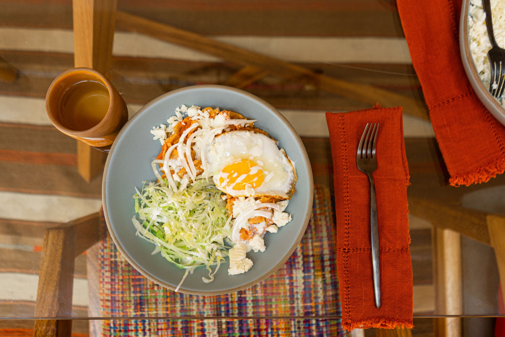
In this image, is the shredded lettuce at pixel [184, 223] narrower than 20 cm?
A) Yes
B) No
A
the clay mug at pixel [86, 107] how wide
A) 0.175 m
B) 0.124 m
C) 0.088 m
C
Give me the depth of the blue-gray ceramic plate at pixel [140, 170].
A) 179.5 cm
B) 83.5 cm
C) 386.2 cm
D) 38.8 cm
D
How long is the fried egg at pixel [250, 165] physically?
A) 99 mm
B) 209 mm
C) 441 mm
A
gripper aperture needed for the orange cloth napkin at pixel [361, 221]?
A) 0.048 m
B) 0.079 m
B
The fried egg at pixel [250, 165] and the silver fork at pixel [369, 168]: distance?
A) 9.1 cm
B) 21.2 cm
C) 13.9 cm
C
